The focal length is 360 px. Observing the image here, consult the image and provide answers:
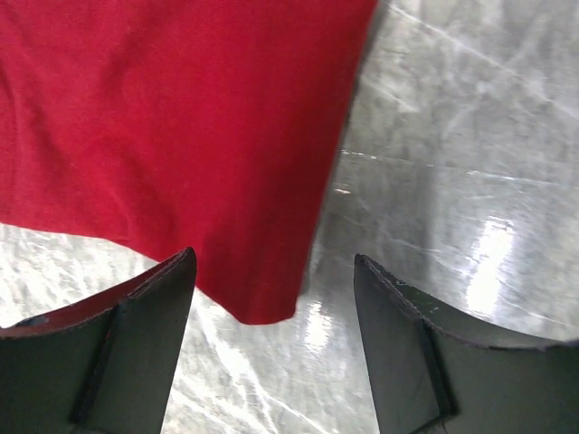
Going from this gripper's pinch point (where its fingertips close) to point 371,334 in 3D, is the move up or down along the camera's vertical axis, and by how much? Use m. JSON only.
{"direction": "down", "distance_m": 0.021}

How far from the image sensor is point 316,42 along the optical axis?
0.467 feet

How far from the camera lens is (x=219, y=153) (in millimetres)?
162

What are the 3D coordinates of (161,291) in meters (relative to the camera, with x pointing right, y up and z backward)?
(-0.039, -0.022, -0.110)

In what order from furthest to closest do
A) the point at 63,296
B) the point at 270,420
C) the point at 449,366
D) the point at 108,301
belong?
the point at 63,296, the point at 270,420, the point at 108,301, the point at 449,366

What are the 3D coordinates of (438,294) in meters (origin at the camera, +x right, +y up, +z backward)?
(0.064, -0.032, -0.150)

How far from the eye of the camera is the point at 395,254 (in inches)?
6.03

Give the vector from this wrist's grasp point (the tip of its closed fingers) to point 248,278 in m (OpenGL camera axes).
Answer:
(-0.013, -0.010, -0.016)

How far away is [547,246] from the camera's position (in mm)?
136

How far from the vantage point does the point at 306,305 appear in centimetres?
16.9

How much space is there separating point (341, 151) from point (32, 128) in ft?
0.54

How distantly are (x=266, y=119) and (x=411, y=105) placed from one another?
0.06 meters

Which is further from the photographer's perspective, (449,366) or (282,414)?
(282,414)

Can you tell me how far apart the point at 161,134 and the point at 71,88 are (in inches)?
2.23

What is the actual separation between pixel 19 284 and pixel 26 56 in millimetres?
139

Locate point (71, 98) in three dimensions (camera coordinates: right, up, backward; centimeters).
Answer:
(-11.3, 6.3, -18.2)

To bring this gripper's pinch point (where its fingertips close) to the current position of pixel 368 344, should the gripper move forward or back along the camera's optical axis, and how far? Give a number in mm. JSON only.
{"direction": "back", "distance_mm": 25}

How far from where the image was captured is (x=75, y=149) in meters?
0.19

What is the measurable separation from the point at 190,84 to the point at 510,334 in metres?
0.15

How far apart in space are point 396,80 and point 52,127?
176mm

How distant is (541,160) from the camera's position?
13.3 cm

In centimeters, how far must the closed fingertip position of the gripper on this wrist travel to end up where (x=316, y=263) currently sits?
2.4

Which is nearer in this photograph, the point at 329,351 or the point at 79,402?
the point at 79,402

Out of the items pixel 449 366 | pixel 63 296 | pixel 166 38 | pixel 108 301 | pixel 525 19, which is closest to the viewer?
pixel 449 366

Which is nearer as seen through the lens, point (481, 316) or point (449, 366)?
point (449, 366)

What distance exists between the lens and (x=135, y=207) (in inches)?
7.06

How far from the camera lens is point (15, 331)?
0.208ft
